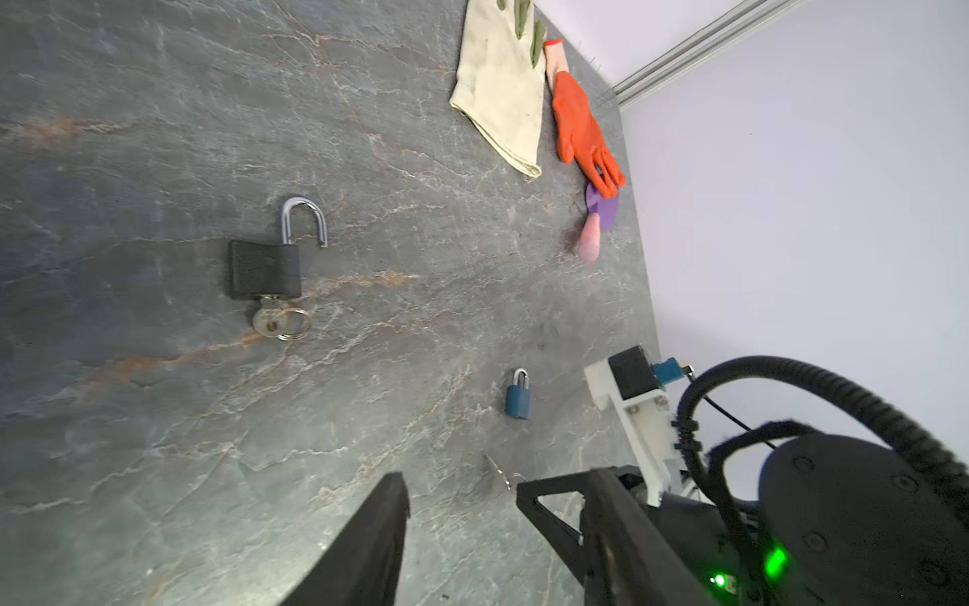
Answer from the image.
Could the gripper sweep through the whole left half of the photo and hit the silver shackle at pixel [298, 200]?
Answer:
yes
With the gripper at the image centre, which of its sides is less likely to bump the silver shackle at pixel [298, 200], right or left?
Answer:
right
